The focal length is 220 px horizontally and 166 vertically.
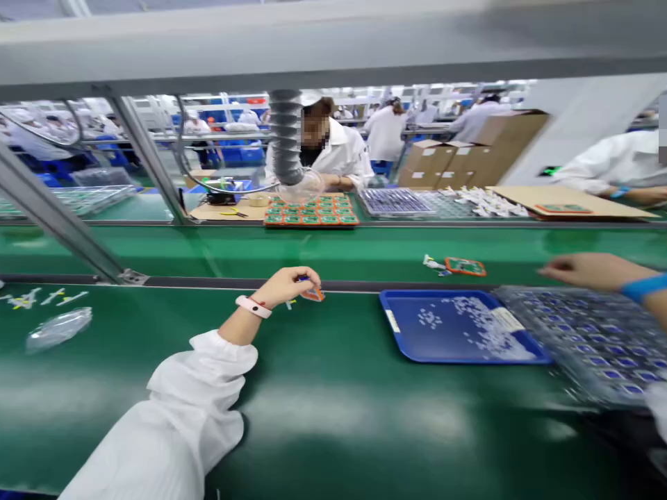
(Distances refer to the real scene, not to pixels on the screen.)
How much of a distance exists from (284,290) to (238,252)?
2.226ft

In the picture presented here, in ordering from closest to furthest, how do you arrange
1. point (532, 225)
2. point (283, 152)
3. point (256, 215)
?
point (283, 152)
point (256, 215)
point (532, 225)

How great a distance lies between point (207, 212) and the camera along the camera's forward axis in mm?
776

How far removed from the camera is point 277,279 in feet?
1.074

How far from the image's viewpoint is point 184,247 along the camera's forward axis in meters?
0.805

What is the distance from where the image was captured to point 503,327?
1.545ft

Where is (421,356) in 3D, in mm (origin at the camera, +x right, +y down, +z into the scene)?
(135, 227, 383)

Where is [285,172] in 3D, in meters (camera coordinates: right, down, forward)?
(-0.135, -0.280, 0.579)

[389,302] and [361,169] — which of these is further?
[361,169]

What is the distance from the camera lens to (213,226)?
75.0 cm

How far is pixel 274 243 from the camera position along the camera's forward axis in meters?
0.889

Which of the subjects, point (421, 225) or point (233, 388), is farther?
point (421, 225)

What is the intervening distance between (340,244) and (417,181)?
234.0 cm

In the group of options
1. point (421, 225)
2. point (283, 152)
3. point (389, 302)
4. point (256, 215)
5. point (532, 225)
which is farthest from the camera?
point (532, 225)

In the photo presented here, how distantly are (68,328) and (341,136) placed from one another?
117.6 centimetres

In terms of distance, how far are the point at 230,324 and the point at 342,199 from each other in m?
0.777

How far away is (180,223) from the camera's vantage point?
69.2cm

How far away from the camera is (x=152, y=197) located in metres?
0.957

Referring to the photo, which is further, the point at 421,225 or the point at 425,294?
the point at 421,225

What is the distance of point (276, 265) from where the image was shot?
1028 millimetres

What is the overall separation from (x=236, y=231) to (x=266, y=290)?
589 millimetres

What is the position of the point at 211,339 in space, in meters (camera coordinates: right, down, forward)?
(-0.163, 0.160, 0.262)

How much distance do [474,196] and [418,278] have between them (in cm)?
57.8
